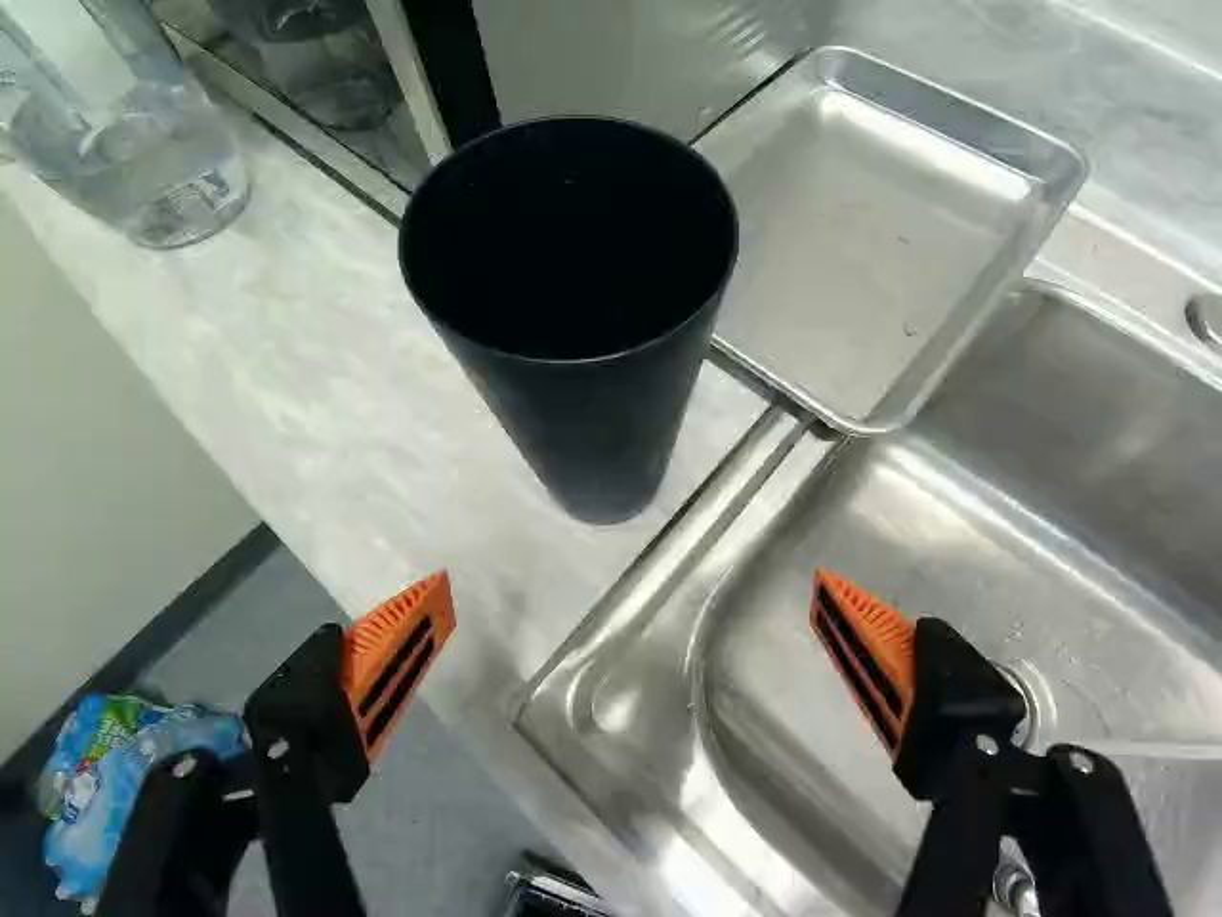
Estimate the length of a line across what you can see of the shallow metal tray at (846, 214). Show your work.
True size ≈ 23.2 cm
Edge pixels: (716, 126), (988, 311)
Size in the image = √((988 − 716)² + (311 − 126)²) = 329 px
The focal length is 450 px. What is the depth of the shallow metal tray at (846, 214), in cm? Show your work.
Depth = focal length × true size ÷ size in the image = 450 × 23.2 ÷ 329 = 31.7 cm
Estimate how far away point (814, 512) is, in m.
0.45
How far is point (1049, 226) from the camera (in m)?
0.30
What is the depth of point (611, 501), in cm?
21.1
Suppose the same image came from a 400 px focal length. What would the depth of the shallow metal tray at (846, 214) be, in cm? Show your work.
Depth = focal length × true size ÷ size in the image = 400 × 23.2 ÷ 329 = 28.2 cm
